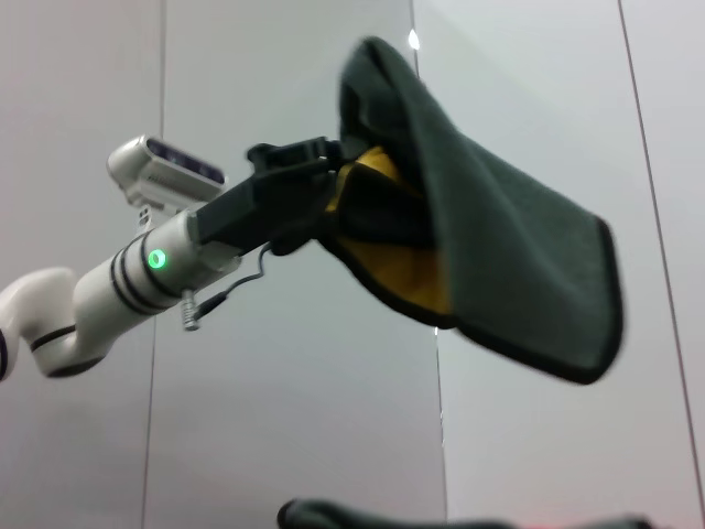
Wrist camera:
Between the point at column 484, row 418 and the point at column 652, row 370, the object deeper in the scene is the point at column 484, row 418.
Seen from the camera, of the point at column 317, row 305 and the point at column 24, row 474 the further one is the point at column 317, row 305.
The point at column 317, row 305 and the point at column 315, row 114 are 29 cm apart.
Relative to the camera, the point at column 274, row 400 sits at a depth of 81 cm.
